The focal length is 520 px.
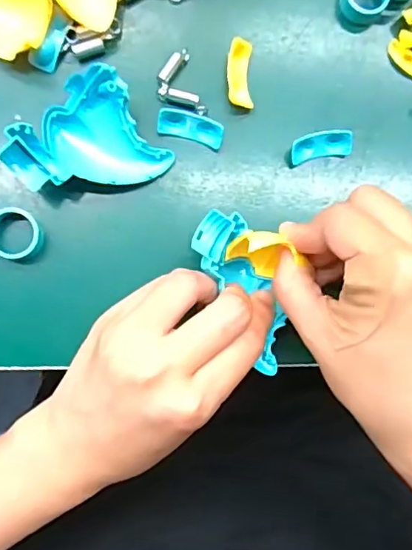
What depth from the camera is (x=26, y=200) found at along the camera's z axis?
0.277m

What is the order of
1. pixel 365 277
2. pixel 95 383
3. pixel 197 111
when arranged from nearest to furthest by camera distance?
1. pixel 365 277
2. pixel 95 383
3. pixel 197 111

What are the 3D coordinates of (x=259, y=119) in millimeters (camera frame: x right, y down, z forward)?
(29, -83, 288)

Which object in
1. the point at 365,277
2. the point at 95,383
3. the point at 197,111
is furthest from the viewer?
the point at 197,111

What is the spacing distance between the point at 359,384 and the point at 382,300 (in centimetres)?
3.9

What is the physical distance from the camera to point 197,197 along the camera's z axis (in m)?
0.284

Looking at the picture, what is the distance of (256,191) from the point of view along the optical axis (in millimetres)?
285

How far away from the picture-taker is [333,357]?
218 millimetres

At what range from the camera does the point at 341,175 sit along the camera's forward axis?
28.8 cm

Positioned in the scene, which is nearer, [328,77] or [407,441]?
[407,441]

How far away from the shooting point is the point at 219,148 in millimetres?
283

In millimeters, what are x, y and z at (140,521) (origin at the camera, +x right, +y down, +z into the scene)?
(-43, 161, 333)

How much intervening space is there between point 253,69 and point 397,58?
0.263 feet

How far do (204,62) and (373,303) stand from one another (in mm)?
166

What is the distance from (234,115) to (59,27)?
0.097m

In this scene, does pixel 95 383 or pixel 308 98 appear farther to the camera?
pixel 308 98

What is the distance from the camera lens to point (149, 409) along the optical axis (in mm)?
217

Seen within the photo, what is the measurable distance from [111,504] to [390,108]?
299mm

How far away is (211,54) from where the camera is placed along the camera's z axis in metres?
0.288

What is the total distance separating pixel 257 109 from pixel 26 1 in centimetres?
12.5

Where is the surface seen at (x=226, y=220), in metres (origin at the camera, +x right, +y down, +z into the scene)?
(0.011, -0.026, 0.258)

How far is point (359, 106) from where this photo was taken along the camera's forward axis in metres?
0.291

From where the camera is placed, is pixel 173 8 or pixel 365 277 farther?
pixel 173 8
